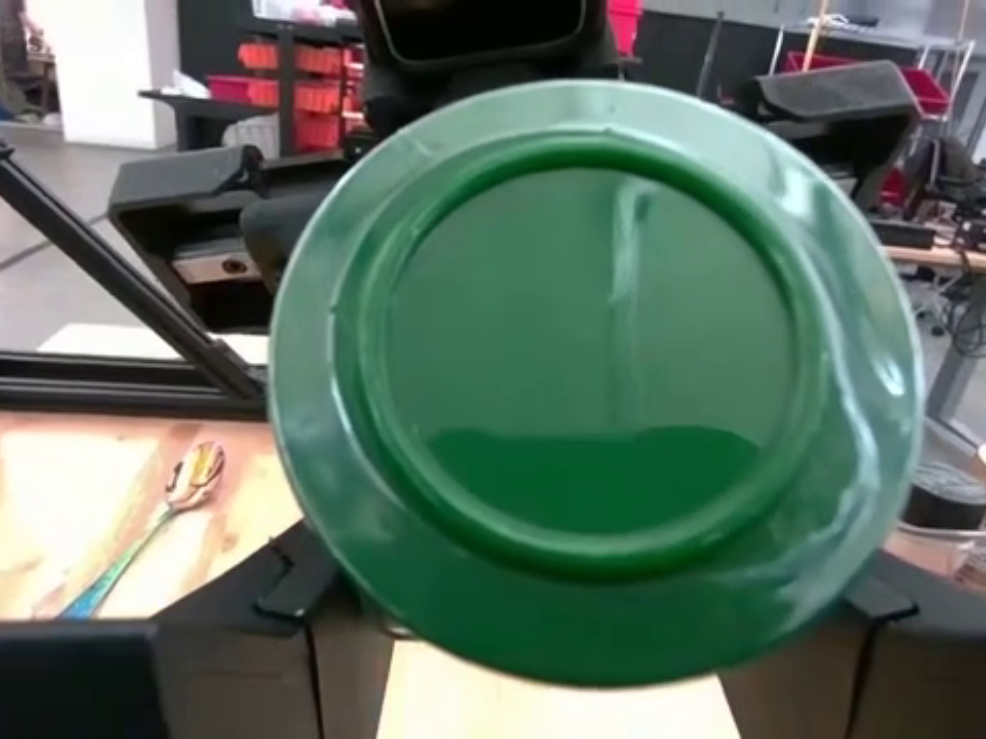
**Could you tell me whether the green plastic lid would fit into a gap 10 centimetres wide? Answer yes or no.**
yes

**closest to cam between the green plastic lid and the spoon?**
green plastic lid

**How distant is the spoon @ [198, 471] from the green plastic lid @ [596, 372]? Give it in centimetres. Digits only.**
47.5

